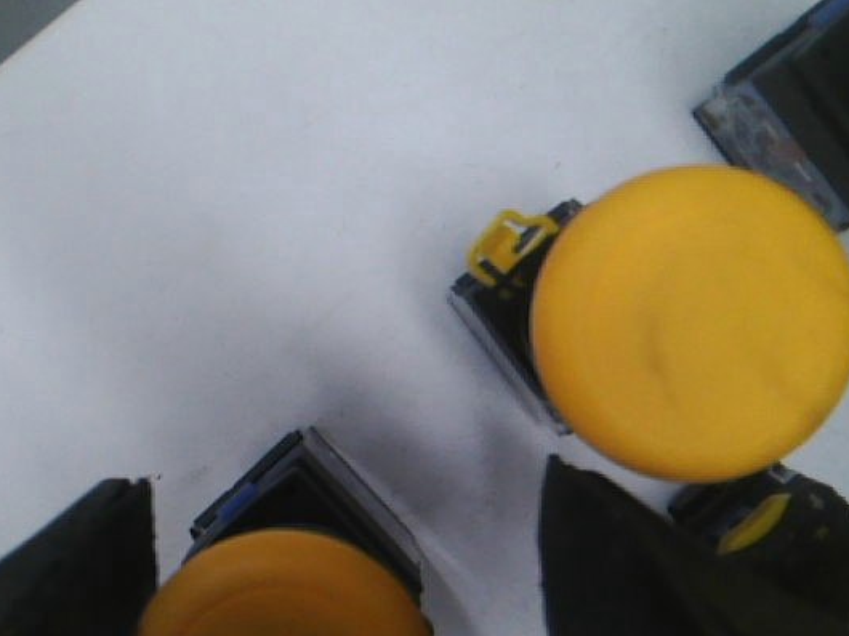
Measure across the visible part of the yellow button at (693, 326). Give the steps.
Actual span ≈ 3.7 cm
Edge pixels: (693, 167), (693, 479)
Apparent span = 479 - 167 = 312 px
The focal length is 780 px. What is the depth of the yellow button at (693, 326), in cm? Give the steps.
Depth = focal length * actual span / apparent span = 780 * 3.7 / 312 = 9.2 cm
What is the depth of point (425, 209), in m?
0.17
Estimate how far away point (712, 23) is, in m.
0.17
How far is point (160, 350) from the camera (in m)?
0.17
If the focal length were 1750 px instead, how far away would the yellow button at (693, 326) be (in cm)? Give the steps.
Depth = focal length * actual span / apparent span = 1750 * 3.7 / 312 = 20.8 cm
